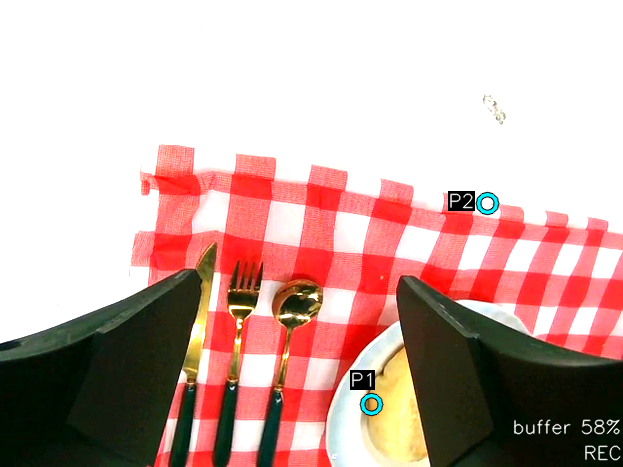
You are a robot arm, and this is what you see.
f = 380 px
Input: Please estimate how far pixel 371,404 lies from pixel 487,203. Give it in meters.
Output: 0.196 meters
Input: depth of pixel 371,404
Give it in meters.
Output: 0.301 meters
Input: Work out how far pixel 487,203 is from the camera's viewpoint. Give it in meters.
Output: 0.330 meters
